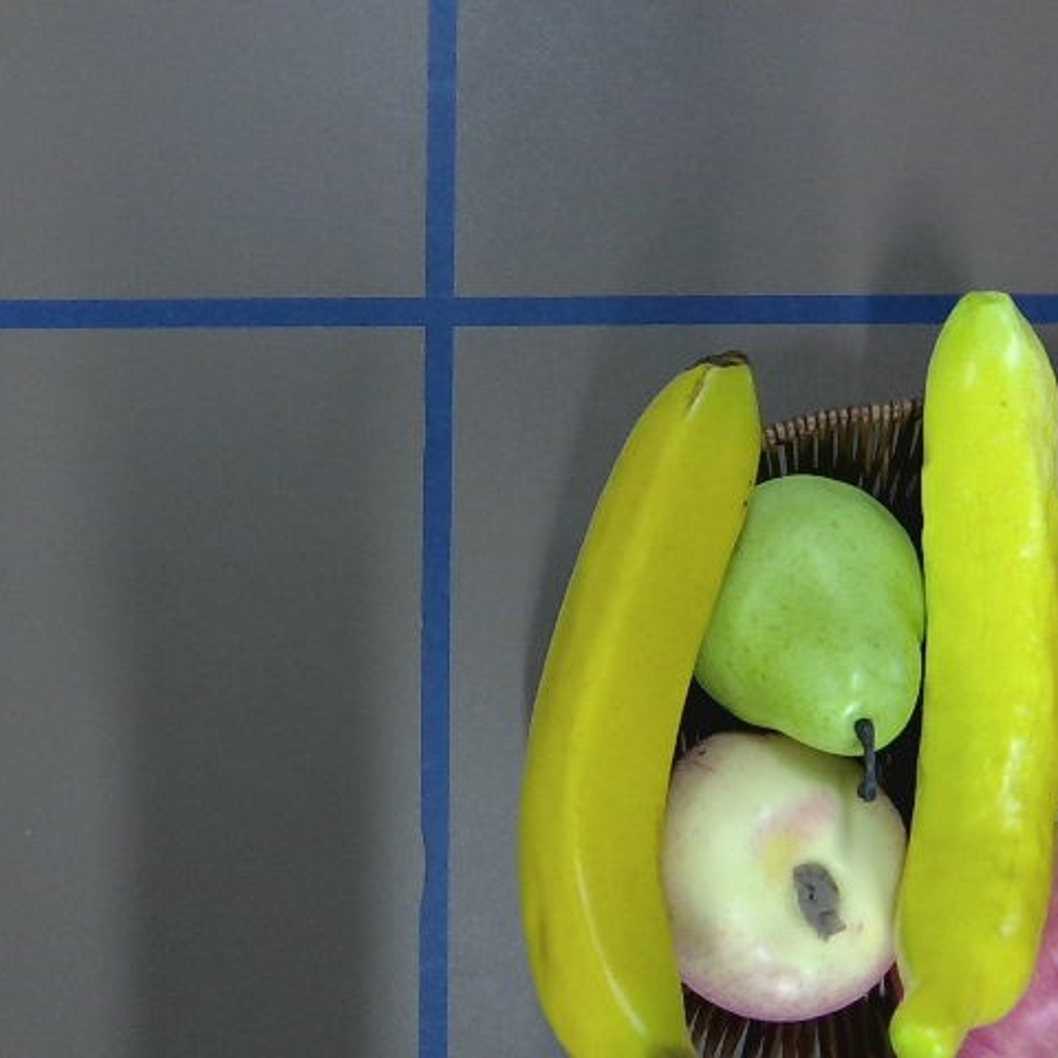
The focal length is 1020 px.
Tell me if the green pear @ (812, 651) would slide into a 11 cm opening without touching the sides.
yep
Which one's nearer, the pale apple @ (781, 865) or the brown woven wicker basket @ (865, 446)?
The pale apple is nearer.
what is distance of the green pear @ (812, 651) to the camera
The green pear @ (812, 651) sits about 27.2 cm away.
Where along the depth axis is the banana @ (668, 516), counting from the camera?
Looks like 27.4 cm.
